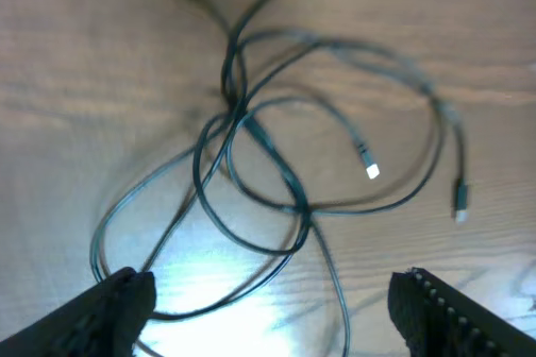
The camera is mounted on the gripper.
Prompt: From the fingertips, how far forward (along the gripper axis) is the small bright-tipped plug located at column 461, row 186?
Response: 25.3 centimetres

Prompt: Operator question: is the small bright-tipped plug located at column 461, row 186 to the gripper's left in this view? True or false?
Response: false

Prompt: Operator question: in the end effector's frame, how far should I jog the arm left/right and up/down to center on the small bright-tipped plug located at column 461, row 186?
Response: 20.2 centimetres to the right and 11.0 centimetres down

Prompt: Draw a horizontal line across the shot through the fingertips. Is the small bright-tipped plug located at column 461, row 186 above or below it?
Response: above

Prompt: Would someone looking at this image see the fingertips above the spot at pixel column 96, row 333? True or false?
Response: true

